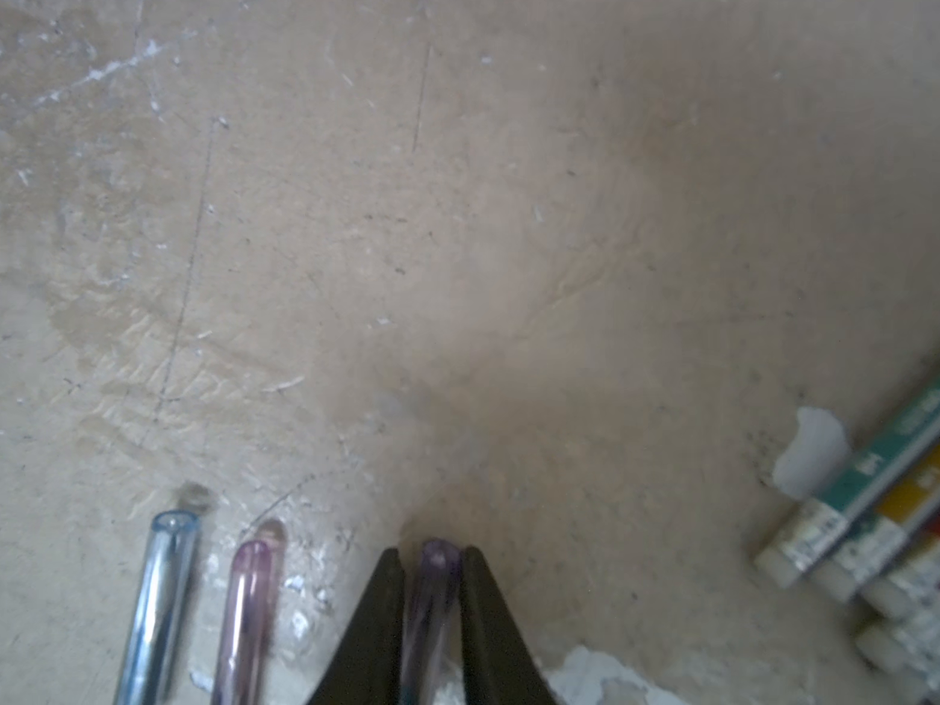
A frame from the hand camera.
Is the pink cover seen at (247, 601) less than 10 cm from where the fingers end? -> Yes.
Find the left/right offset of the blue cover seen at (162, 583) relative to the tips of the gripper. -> Left by 6.4 cm.
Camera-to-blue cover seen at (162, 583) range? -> 9.6 cm.
